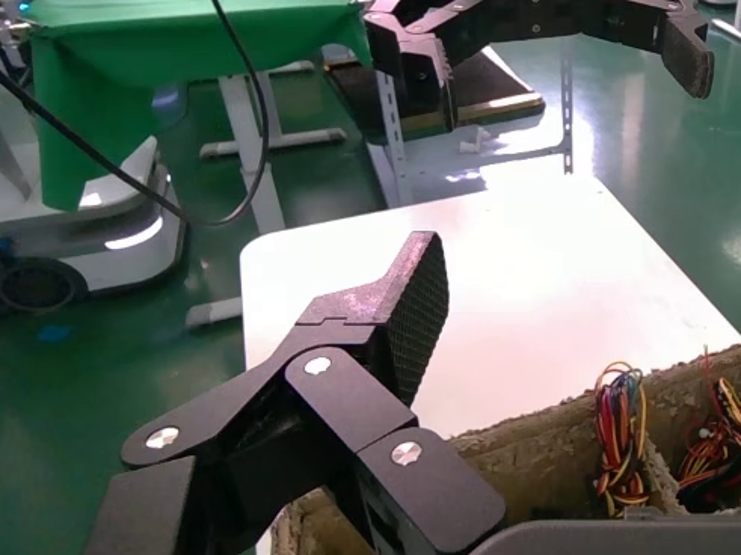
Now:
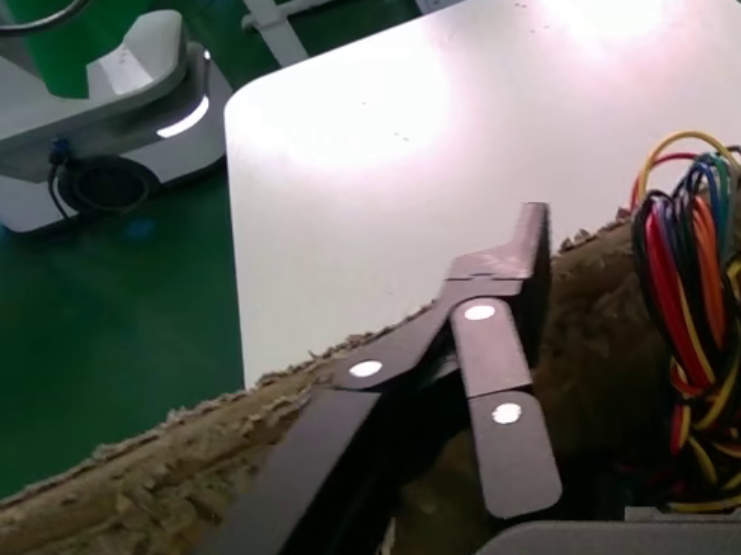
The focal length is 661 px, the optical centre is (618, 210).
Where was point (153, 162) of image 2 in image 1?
[88, 269]
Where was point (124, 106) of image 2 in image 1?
[83, 216]
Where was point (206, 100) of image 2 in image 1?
[160, 220]
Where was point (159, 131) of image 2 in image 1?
[107, 243]
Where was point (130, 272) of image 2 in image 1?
[31, 375]
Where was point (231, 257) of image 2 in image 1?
[147, 373]
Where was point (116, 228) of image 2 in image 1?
[25, 328]
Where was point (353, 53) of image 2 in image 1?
[352, 226]
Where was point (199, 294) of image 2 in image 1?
[105, 407]
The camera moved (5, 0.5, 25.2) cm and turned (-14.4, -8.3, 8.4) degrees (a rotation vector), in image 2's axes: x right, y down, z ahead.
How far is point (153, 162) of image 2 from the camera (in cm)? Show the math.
In image 1: (88, 269)
Lens distortion: too large to triangulate
Depth by eye ~ 161.2 cm
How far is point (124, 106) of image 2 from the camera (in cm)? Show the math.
In image 1: (83, 216)
Lens distortion: too large to triangulate
Depth by eye ~ 149.9 cm
